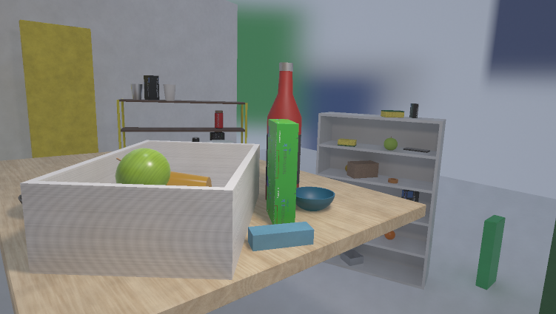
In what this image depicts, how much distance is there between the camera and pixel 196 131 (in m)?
2.48

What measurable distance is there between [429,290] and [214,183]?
67.63 inches

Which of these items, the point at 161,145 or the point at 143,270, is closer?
the point at 143,270

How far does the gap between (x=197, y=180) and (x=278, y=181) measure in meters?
0.17

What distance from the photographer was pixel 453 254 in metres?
2.45

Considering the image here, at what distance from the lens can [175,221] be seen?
1.452ft

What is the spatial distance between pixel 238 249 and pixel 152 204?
0.14 meters

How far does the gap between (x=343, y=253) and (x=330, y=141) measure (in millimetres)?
749

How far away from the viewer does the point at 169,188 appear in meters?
0.43

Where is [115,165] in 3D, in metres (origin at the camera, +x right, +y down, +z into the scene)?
(-0.295, 0.016, 0.648)

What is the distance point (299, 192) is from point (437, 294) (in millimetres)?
1631

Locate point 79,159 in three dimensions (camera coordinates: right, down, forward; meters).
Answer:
(-0.637, 0.010, 1.150)

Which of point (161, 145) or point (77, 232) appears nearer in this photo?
point (77, 232)

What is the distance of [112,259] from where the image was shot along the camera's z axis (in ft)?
1.50

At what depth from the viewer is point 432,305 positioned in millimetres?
1855

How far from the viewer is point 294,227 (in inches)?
22.31

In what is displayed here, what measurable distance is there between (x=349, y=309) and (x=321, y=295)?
181 mm

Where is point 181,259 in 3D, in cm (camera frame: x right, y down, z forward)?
(-12.2, 13.1, 45.2)

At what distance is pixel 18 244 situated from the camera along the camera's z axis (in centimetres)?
54.3

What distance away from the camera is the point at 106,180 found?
0.62 m
